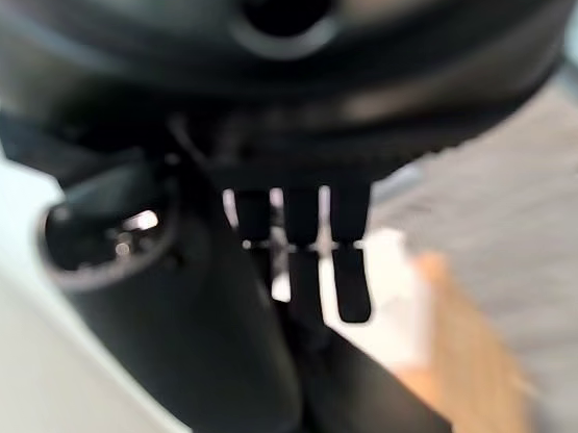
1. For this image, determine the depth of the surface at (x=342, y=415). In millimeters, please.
94 mm.
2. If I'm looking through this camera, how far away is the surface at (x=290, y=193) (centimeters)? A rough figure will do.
12 cm.
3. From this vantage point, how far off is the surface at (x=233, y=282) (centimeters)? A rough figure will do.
8 cm.
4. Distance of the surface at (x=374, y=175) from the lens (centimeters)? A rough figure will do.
8 cm.
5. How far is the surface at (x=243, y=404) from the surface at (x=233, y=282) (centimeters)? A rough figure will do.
3 cm.
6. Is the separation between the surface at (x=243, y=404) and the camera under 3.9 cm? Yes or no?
No.
